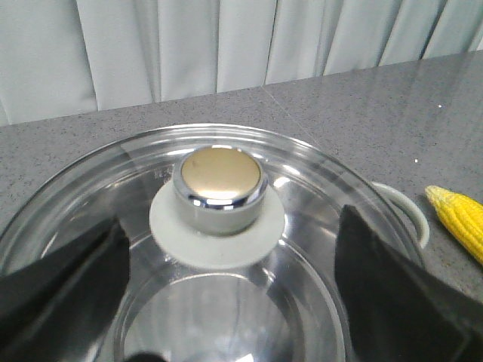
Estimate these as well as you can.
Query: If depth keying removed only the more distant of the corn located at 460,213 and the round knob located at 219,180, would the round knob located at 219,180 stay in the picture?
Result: yes
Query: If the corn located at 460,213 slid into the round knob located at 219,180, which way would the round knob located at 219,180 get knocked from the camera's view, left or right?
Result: left
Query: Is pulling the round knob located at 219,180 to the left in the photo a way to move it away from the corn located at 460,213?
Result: yes
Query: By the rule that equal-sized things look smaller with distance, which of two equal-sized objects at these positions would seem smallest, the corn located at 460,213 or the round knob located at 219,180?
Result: the corn
